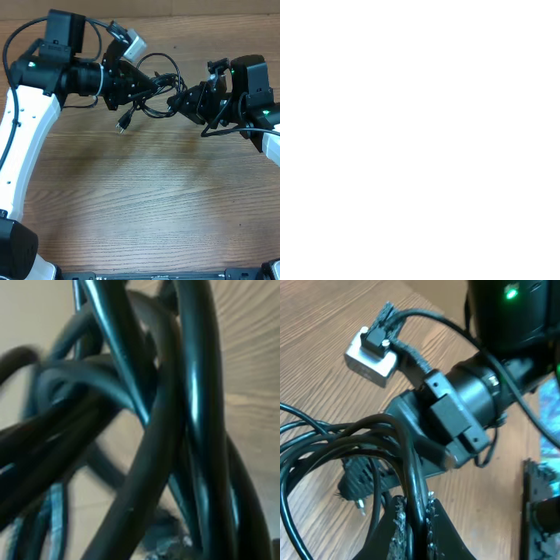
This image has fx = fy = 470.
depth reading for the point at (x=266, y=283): 38.1cm.
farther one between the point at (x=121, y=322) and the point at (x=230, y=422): The point at (x=230, y=422).
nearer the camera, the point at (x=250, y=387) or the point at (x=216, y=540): The point at (x=216, y=540).
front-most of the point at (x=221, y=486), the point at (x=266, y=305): The point at (x=221, y=486).
